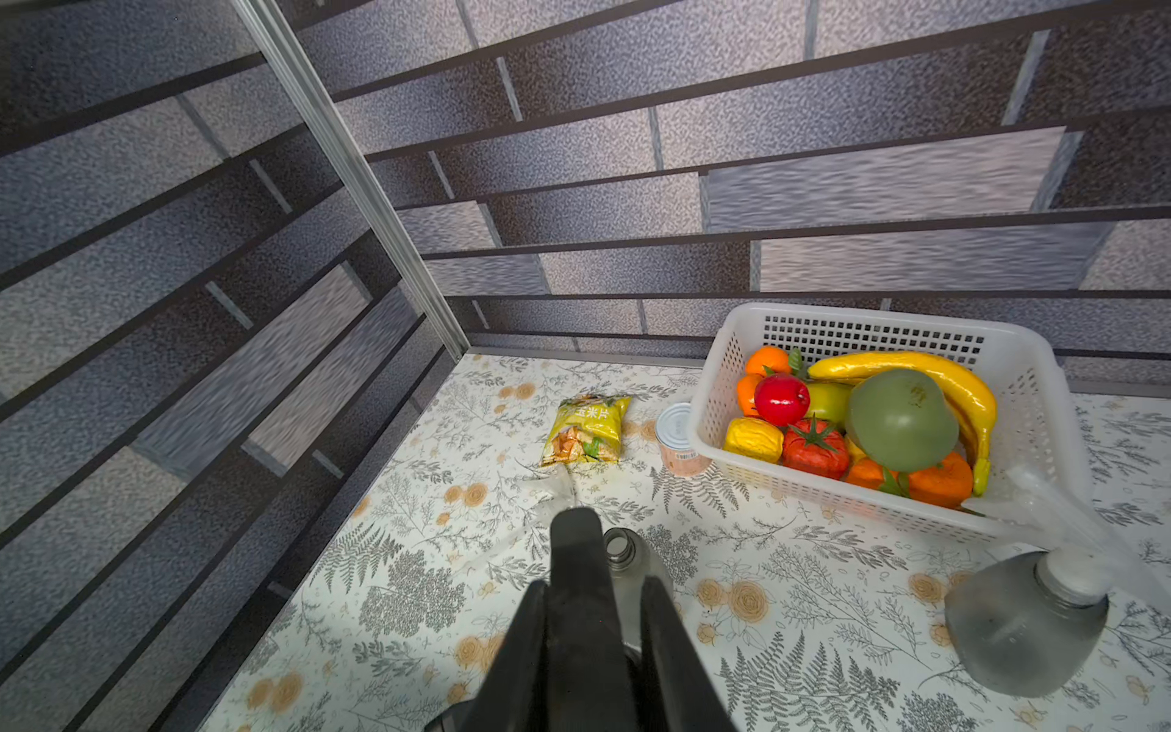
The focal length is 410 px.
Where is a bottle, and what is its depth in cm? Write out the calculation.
Location: (1026, 611)
Endpoints: (1012, 557), (1061, 686)
Span in pixels = √((1061 − 1012)² + (686 − 557)²) = 138 px
True span ≈ 10.3 cm
Depth = focal length × true span / span in pixels = 410 × 10.3 / 138 = 30.6 cm
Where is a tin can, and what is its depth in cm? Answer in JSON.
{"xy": [673, 418], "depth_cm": 56.5}
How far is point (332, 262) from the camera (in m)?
0.68
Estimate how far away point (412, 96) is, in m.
0.59
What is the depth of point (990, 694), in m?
0.36
